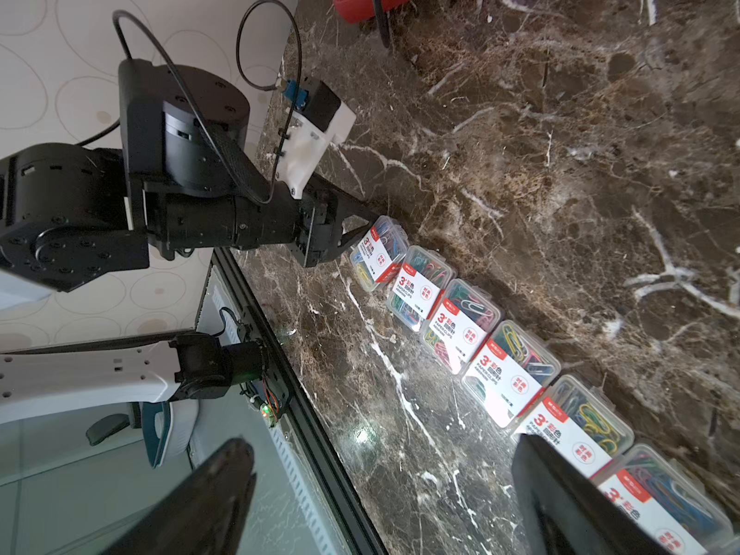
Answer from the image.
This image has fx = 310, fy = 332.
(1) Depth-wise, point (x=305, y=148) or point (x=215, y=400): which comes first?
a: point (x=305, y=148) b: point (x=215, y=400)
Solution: a
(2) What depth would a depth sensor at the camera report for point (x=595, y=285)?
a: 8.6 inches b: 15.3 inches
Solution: a
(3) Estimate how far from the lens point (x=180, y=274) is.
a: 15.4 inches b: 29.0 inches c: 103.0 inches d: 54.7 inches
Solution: b
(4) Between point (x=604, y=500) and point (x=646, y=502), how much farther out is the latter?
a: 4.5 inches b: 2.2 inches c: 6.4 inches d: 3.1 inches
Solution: a
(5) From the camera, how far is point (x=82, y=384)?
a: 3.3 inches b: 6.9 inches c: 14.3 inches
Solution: c
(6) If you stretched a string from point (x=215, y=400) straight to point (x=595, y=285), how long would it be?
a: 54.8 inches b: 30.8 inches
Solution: b
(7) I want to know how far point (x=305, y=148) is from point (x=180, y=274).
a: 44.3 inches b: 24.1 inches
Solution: b
